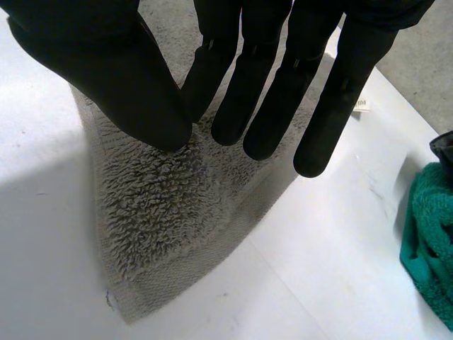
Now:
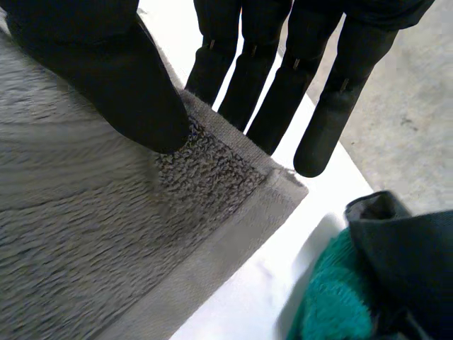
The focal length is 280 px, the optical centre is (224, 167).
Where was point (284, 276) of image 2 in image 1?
[390, 199]
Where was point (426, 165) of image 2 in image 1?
out of view
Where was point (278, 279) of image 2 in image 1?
[387, 200]
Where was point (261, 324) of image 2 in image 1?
[385, 227]
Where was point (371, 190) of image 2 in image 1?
[438, 134]
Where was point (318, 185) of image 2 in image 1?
[394, 132]
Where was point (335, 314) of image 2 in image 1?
[446, 207]
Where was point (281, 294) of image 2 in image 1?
[391, 210]
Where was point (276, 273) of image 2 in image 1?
[384, 196]
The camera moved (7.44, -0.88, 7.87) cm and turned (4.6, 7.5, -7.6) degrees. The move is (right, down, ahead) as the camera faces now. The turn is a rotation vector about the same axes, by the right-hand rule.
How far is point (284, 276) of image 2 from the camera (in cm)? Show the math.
In image 1: (390, 199)
Lens distortion: small
Without the rotation = (390, 199) rotated by (-4.6, -7.5, 7.6) degrees = (339, 238)
Disparity in x = 339 − 284 = 55 px
Pixels from centre = 339 − 224 = 115 px
Depth = (focal length × move right − pixels from centre × move ahead) / disparity = (280 × 7.44 − 115 × 7.87) / 55 = (2083.2 − 905.05) / 55 = 1178.15 / 55 = 21.4 cm
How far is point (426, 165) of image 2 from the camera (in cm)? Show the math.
In image 1: out of view, so can't triangulate
Depth by eye ≈ 46.0 cm
